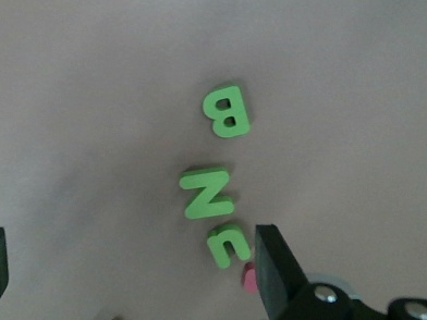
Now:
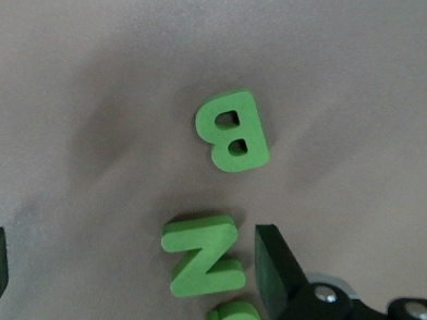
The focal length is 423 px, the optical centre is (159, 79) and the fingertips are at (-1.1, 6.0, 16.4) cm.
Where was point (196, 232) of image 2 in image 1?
[202, 176]
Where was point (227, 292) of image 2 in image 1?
[222, 216]
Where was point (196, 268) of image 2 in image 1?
[202, 199]
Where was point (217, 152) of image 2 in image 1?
[216, 125]
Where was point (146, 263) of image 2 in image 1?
[168, 197]
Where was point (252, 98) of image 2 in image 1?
[239, 91]
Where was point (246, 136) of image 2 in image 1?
[235, 115]
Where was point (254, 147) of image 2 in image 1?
[240, 122]
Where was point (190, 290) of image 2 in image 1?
[197, 214]
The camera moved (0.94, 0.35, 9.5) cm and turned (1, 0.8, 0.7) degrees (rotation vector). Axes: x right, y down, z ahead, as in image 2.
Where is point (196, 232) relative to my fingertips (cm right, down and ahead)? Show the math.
Same point in image 1: (202, 176)
Lens distortion: small
With the camera's turn undone = (202, 176) rotated by (-1, -0.8, -0.7) degrees = (197, 183)
Disparity in y = 183 − 232 = -49 px
Pixels from centre = 183 − 79 = 104 px
Depth = (focal length × move down − pixels from centre × move ahead) ÷ disparity = (423 × 0.35 − 104 × 9.5) ÷ (-49) = (148.05 − 988) ÷ (-49) = -839.95 ÷ (-49) = 17.1 cm
Right of the camera = (x − centre x) × depth ÷ focal length = (196 − 159) × 17.1 ÷ 423 = 1.5 cm
Down from the camera = (y − centre y) × depth ÷ focal length = (232 − 79) × 17.1 ÷ 423 = 6.2 cm
Offset = (right, down, depth) − fingertips = (1.5, 6.2, 17.1) − (-1.1, 6.0, 16.4) = (2.6, 0.2, 0.7) cm
If I closed now, would that point be between the fingertips? maybe
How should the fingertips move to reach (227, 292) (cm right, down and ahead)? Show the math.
Same point in image 1: (222, 216)
Lens distortion: small
With the camera's turn undone = (222, 216) rotated by (-1, -0.8, -0.7) degrees = (218, 223)
Disparity in y = 223 − 292 = -69 px
Pixels from centre = 223 − 79 = 144 px
Depth = (focal length × move down − pixels from centre × move ahead) ÷ disparity = (423 × 0.35 − 144 × 9.5) ÷ (-69) = (148.05 − 1368) ÷ (-69) = -1219.95 ÷ (-69) = 17.7 cm
Right of the camera = (x − centre x) × depth ÷ focal length = (227 − 159) × 17.7 ÷ 423 = 2.8 cm
Down from the camera = (y − centre y) × depth ÷ focal length = (292 − 79) × 17.7 ÷ 423 = 8.9 cm
Offset = (right, down, depth) − fingertips = (2.8, 8.9, 17.7) − (-1.1, 6.0, 16.4) = (3.9, 2.9, 1.3) cm
If I closed now, would that point be between the fingertips? no
